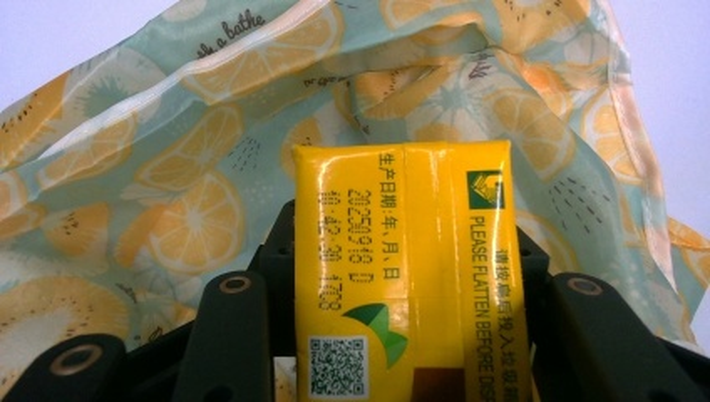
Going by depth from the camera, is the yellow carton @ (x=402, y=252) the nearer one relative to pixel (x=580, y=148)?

yes

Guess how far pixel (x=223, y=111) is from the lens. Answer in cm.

About 12.9 centimeters.

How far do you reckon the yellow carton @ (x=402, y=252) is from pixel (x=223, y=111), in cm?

10.0 centimeters

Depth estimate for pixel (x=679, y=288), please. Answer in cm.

14.4 centimeters from the camera.

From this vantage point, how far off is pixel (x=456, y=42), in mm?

I'd estimate 127 millimeters.

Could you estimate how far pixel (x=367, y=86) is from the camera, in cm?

The depth is 15.0 centimeters.

